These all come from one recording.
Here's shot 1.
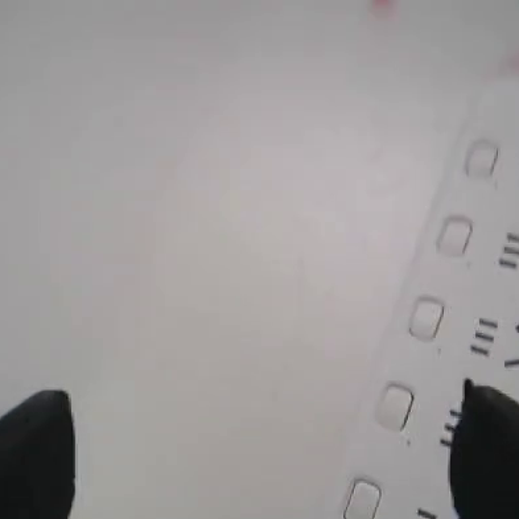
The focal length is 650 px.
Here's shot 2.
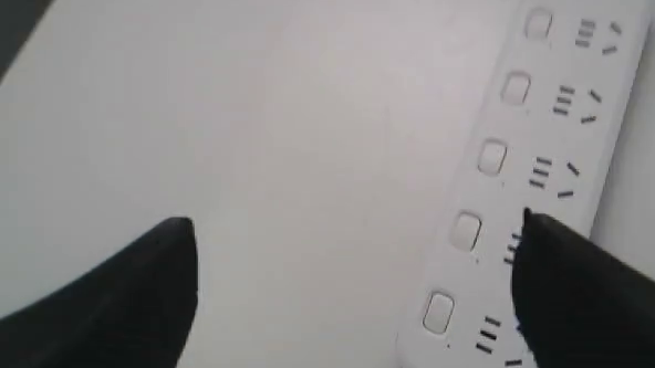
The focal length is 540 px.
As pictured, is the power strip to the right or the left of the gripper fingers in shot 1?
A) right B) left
A
